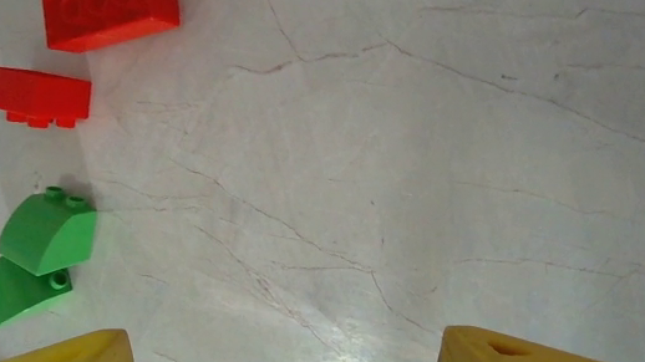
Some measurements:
### If the camera had to face away from the red lego at (35, 100), which way would it rotate, left or right? Format: JSON
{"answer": "right"}

### After a vertical flip (top swapped with bottom), which half of the image would the red lego at (35, 100) be in, left or right? Format: JSON
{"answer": "left"}

